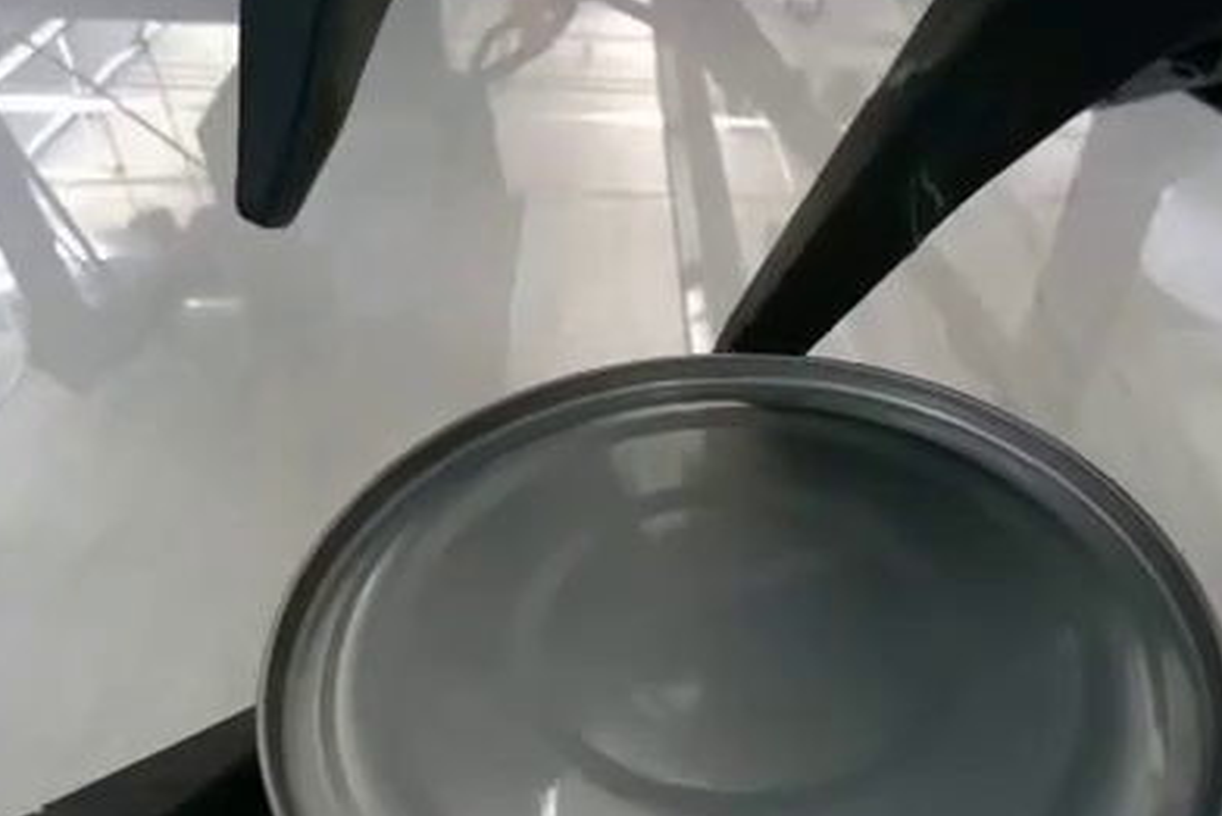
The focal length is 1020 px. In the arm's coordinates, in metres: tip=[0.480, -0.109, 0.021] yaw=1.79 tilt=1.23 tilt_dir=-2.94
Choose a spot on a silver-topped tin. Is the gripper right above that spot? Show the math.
Silver-topped tin: pixel (748, 714)
Going straight down, the gripper lands at: (734, 727)
Gap right in the image ≈ -0.002 m
Gap up in the image ≈ -0.015 m
Image right, in the arm's axes = (cos(yaw), sin(yaw)) = (cos(1.79), sin(1.79)) = (-0.217, 0.976)
Image up, in the arm's axes = (-sin(yaw), cos(yaw)) = (-0.976, -0.217)
Move = gap right · image right + gap up · image up = -0.002 · (-0.217, 0.976) + (-0.015) · (-0.976, -0.217) = (0.015, 0.001) m
Target = tip + move = (0.480, -0.109) + (0.015, 0.001) = (0.495, -0.108) m
Distance to move = √(0.015² + 0.001²) = 0.015 m
Lined up (within 0.02 m)? 0.015 < 0.02, so yes
